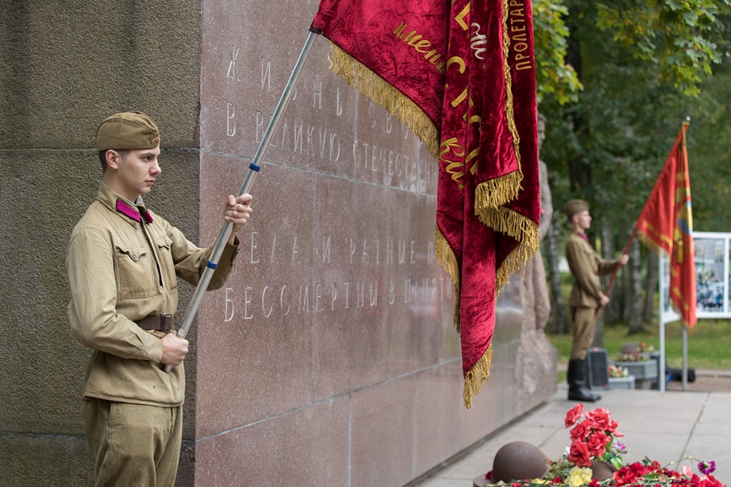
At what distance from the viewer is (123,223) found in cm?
339

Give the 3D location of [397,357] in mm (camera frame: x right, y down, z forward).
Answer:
(226, 793, 6719)

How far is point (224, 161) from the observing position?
4.58 meters

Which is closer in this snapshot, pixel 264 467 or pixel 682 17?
pixel 264 467

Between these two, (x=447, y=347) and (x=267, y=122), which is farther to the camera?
(x=447, y=347)

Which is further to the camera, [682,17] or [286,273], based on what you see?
[682,17]

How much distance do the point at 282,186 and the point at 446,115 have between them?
1.27 m

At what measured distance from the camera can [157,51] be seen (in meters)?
4.47

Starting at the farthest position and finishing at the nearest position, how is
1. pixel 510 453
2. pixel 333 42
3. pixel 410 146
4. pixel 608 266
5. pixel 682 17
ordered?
pixel 608 266 → pixel 682 17 → pixel 410 146 → pixel 510 453 → pixel 333 42

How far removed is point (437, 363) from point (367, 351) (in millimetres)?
1448

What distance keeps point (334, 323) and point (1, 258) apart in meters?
1.97

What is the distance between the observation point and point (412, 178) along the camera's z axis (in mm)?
7129

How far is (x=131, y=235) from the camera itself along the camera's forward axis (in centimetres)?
341

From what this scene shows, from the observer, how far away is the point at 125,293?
3348 mm

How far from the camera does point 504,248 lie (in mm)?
4297

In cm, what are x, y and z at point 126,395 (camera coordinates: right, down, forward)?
(-81, 52, 327)

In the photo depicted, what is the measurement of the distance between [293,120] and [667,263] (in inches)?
345

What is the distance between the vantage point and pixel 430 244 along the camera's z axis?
292 inches

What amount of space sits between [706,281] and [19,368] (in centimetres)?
1041

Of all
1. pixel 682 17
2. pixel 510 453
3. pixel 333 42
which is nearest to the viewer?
pixel 333 42

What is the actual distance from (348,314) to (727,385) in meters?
10.1

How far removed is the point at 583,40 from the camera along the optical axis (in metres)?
17.6

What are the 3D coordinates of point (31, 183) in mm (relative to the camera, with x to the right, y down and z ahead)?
(-1591, -288, 4602)
